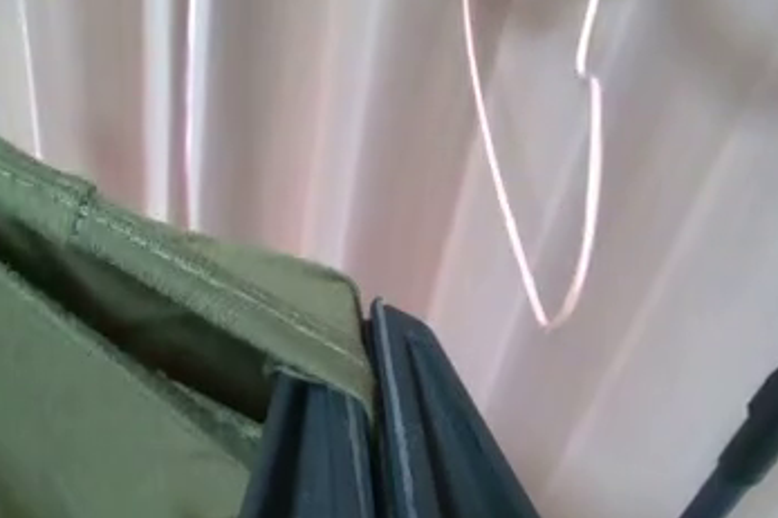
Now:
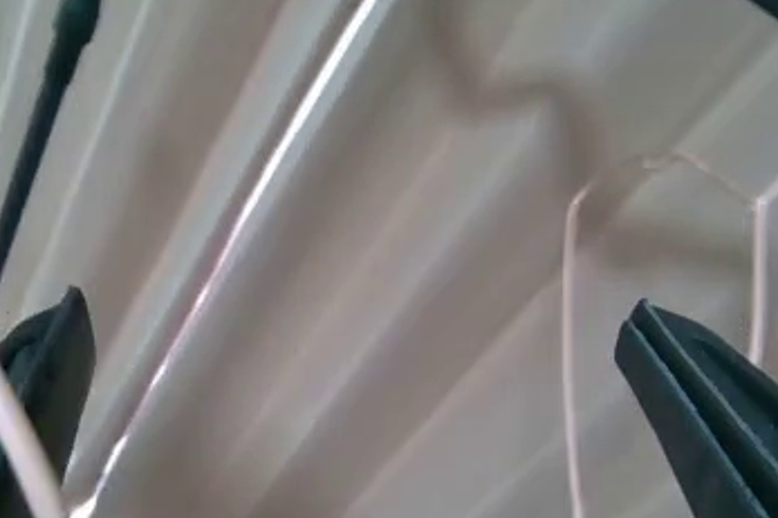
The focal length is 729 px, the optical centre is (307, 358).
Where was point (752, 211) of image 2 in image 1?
out of view
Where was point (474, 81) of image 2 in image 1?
out of view
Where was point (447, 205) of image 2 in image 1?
[331, 44]
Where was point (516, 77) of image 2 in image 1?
out of view
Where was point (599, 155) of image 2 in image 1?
out of view
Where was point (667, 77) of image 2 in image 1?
out of view
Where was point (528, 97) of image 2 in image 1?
out of view
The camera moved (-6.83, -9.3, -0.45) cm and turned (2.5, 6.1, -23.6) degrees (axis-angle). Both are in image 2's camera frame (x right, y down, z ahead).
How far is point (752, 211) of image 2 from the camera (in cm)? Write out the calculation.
Same point in image 1: out of view, so can't triangulate
Estimated depth ≈ 54.1 cm
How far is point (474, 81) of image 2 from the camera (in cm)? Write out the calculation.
Same point in image 1: out of view, so can't triangulate
Estimated depth ≈ 60.0 cm
